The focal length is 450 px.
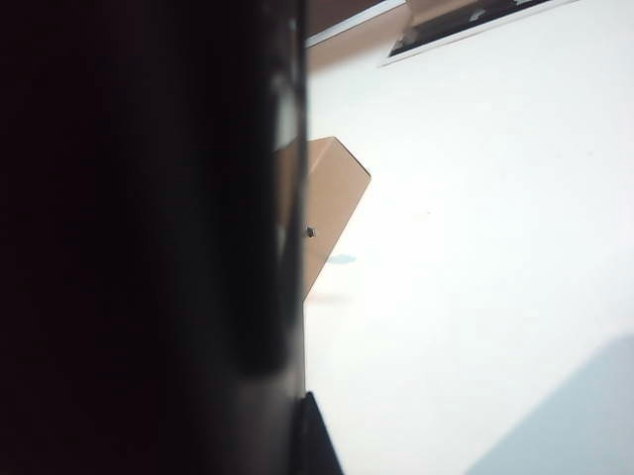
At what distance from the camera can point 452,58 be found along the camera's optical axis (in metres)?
0.519

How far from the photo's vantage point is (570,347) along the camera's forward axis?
0.252 metres

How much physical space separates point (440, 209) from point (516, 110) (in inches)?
4.42

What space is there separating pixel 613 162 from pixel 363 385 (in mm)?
230

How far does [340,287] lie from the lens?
0.409 meters

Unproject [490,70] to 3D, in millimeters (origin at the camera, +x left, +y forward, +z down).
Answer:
(-170, 457, -167)

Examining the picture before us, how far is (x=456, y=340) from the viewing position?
30.0 cm

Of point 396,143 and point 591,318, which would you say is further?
point 396,143

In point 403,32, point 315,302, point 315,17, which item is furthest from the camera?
point 315,17

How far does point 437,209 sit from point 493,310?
117 mm

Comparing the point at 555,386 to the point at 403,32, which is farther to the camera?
the point at 403,32

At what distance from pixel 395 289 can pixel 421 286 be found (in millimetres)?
24

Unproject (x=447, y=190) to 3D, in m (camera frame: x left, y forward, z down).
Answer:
(-0.109, 0.393, -0.040)

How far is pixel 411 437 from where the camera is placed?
280mm

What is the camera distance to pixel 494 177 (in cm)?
36.6

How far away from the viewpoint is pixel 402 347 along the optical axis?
325 millimetres

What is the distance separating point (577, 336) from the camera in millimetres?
253
